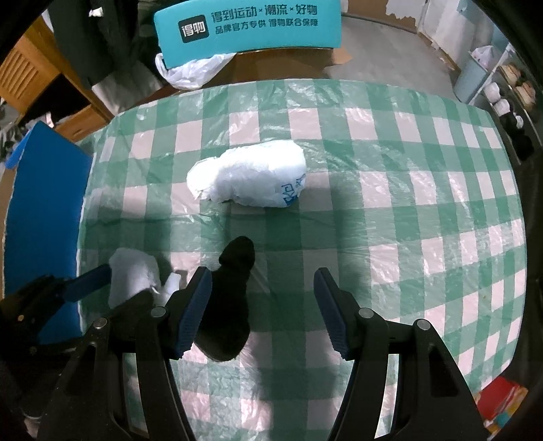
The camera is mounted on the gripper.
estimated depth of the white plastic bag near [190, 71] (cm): 30.8
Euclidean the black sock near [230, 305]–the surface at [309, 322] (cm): 6.6
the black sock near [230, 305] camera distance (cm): 14.4
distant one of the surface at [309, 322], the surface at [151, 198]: surface at [151, 198]
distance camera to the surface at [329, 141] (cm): 18.3
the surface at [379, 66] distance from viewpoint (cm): 65.2
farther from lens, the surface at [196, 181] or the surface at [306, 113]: surface at [306, 113]
